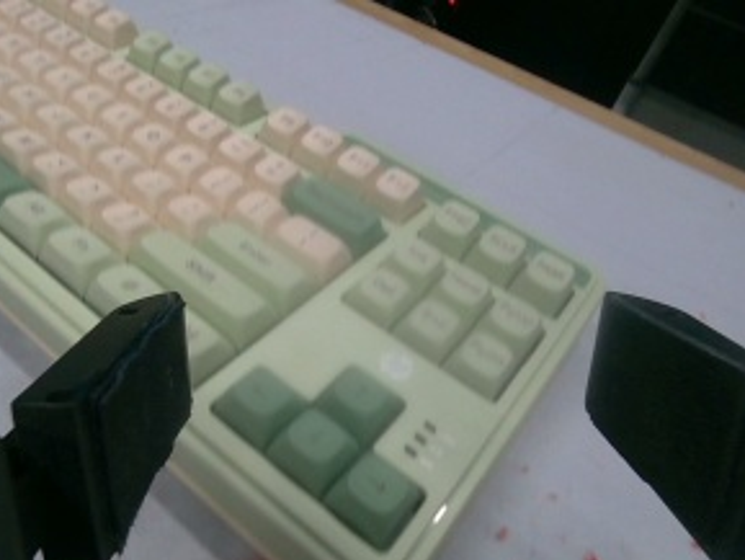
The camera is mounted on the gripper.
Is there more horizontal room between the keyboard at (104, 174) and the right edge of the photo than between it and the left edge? Yes.
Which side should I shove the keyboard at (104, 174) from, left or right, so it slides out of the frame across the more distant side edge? Left.
